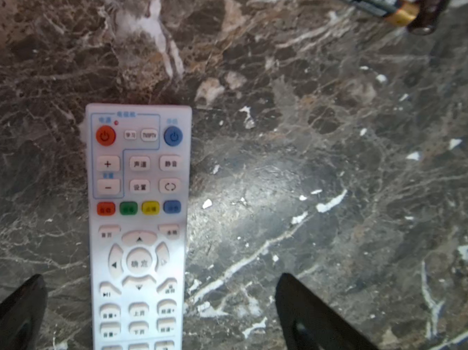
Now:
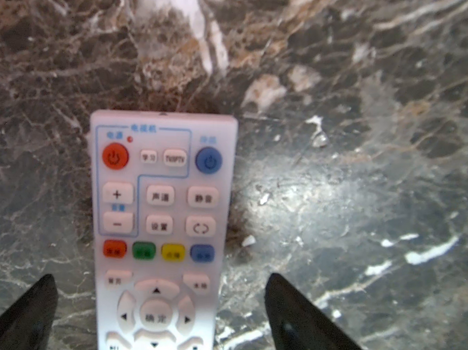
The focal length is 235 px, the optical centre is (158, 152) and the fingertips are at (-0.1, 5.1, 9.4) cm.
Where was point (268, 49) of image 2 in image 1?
[210, 60]
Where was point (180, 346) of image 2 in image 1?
[159, 286]
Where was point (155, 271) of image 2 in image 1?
[137, 223]
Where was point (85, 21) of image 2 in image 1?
[78, 38]
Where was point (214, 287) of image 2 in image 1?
[182, 234]
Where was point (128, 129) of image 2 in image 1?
[114, 115]
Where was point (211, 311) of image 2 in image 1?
[182, 256]
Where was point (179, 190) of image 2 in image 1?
[153, 158]
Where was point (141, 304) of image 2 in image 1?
[128, 253]
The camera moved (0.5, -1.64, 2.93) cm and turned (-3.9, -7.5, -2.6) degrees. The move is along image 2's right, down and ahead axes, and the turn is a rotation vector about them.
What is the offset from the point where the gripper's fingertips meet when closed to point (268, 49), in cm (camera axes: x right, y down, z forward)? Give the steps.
In image 1: (210, 60)
Lens distortion: small
Without the rotation = (210, 60) rotated by (3.9, 7.5, 2.6) degrees = (250, 40)
Parallax in x = 250 - 268 = -18 px
Pixels from centre = 250 - 158 = 92 px
Depth = (focal length * move right - pixels from centre * move ahead) / parallax = (235 * 0.5 - 92 * 2.93) / (-18) = (117.5 - 269.56) / (-18) = -152.06 / (-18) = 8.4 cm
Right of the camera ~ 4.0 cm
Down from the camera ~ -3.5 cm
From the fingertips = (right, down, depth) - fingertips = (4.0, -3.5, 8.4) - (-0.1, 5.1, 9.4) = (4.1, -8.6, -1.0) cm
Between the fingers? no
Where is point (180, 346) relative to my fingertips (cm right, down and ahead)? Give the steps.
In image 1: (159, 286)
Lens distortion: small
Without the rotation = (159, 286) rotated by (3.9, 7.5, 2.6) degrees = (184, 267)
Parallax in y = 267 - 346 = -79 px
Pixels from centre = 267 - 152 = 115 px
Depth = (focal length * move down - pixels from centre * move ahead) / parallax = (235 * (-1.64) - 115 * 2.93) / (-79) = (-385.4 - 336.95) / (-79) = -722.35 / (-79) = 9.1 cm
Right of the camera ~ 0.8 cm
Down from the camera ~ 7.1 cm
From the fingertips = (right, down, depth) - fingertips = (0.8, 7.1, 9.1) - (-0.1, 5.1, 9.4) = (0.9, 2.0, -0.3) cm
Between the fingers? maybe
